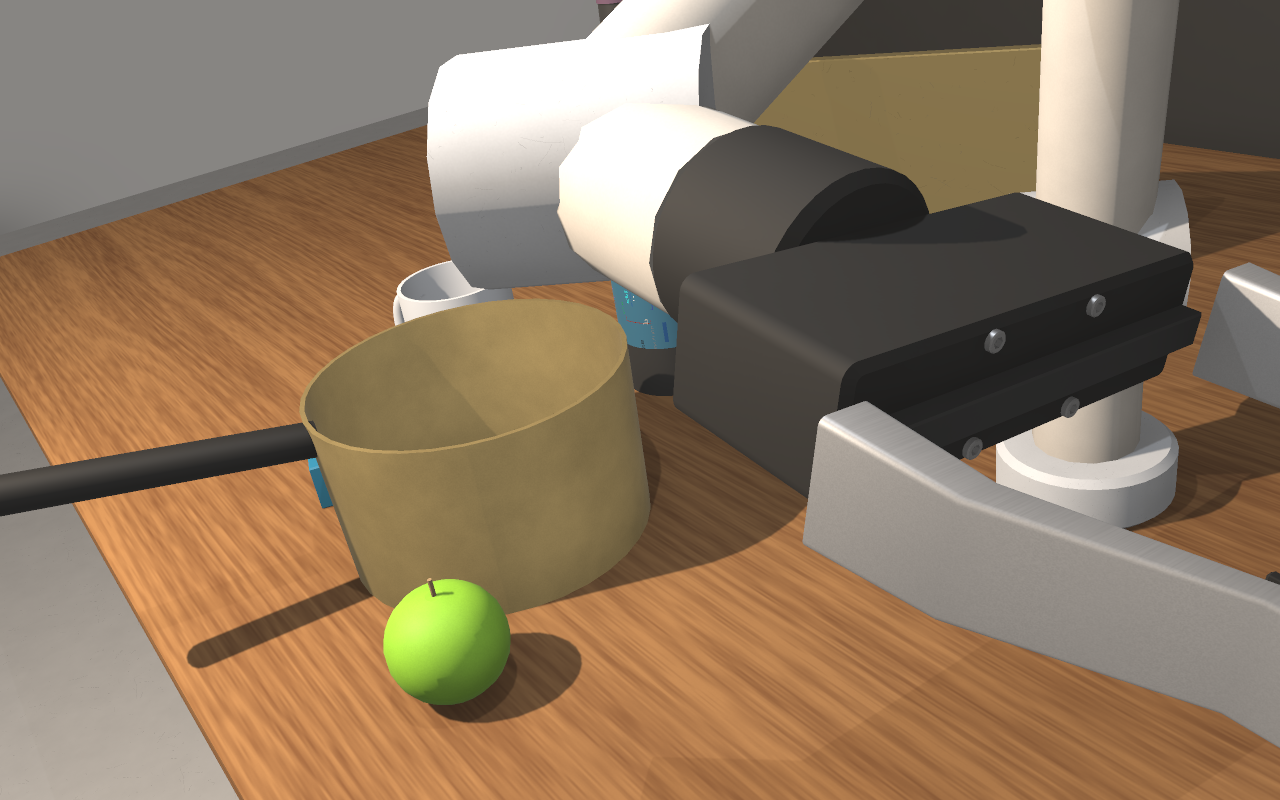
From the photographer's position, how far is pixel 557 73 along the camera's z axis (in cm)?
33.6

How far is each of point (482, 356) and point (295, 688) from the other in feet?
0.86

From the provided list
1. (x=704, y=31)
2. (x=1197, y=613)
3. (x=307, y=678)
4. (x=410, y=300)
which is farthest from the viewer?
(x=410, y=300)

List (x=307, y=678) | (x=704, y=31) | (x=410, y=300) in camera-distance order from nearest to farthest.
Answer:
1. (x=704, y=31)
2. (x=307, y=678)
3. (x=410, y=300)

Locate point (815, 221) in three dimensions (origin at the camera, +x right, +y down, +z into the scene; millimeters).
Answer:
(41, -41, 264)

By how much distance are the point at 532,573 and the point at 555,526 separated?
0.103ft

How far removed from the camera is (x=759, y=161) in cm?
28.2

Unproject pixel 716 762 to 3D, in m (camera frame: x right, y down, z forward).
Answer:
(0.036, 0.170, 0.535)

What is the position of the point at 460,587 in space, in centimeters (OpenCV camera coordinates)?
(-9.3, 9.7, 58.9)

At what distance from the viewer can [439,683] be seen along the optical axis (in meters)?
0.57

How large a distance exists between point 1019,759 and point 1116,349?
1.036ft

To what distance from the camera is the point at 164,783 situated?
1.60m

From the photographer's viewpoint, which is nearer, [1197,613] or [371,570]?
[1197,613]

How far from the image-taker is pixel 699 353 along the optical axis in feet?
0.80

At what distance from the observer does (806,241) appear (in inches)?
10.45

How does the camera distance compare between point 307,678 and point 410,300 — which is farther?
point 410,300

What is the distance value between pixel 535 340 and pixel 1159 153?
0.41 metres

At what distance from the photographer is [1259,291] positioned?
26.1 cm

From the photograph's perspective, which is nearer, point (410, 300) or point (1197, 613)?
point (1197, 613)

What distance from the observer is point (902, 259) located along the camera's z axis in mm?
257

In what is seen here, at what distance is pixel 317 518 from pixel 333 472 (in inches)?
6.06

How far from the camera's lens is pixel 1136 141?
0.54 meters

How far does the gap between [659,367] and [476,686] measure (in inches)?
13.38
